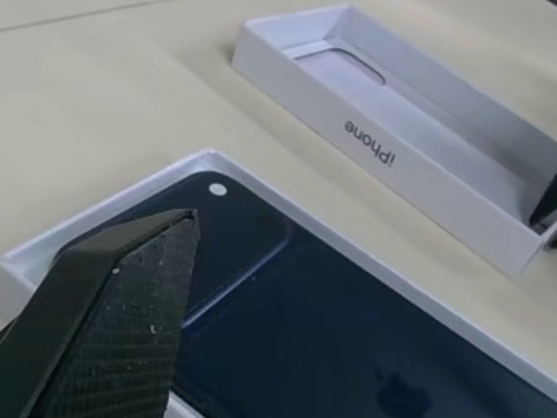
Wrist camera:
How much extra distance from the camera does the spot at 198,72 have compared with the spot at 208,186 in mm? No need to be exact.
86
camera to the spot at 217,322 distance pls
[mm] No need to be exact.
184
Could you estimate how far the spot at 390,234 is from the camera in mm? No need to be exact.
268
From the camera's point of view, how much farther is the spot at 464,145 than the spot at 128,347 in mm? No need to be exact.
265
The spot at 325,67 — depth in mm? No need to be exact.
357
